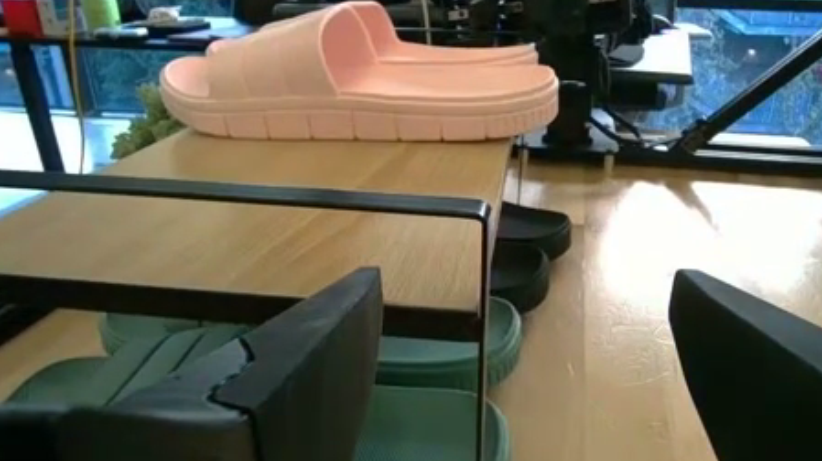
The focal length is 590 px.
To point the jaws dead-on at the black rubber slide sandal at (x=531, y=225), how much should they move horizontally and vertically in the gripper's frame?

right 3.3 centimetres / down 13.8 centimetres

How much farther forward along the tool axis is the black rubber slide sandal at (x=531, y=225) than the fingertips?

about 35.9 centimetres

